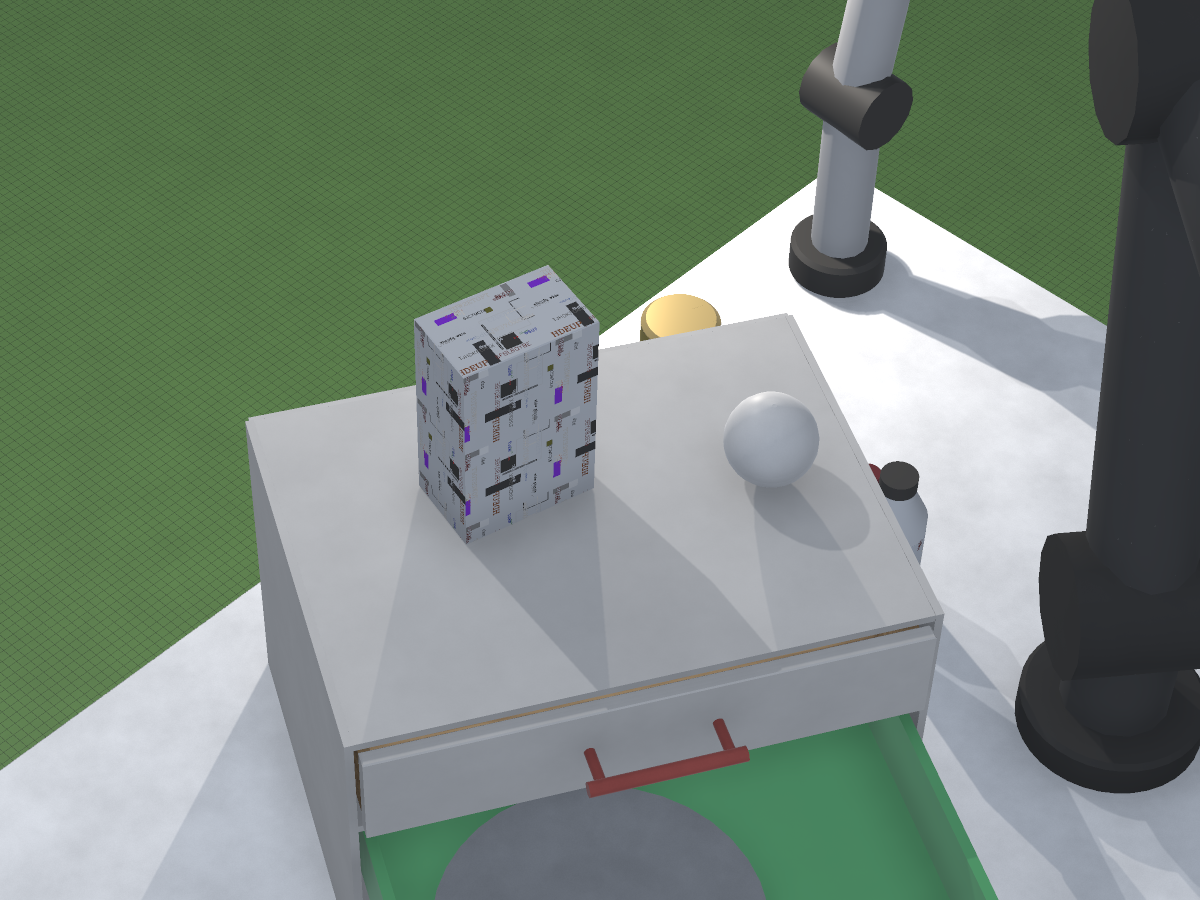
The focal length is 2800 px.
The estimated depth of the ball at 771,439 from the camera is 6.3 ft.
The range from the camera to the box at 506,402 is 6.0 ft.
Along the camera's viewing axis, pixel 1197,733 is 6.9 ft out.
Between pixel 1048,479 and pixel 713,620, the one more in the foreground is pixel 713,620.
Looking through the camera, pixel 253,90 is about 12.4 ft away.
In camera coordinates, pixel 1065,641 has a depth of 6.7 ft.
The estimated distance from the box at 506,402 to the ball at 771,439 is 0.6 ft.
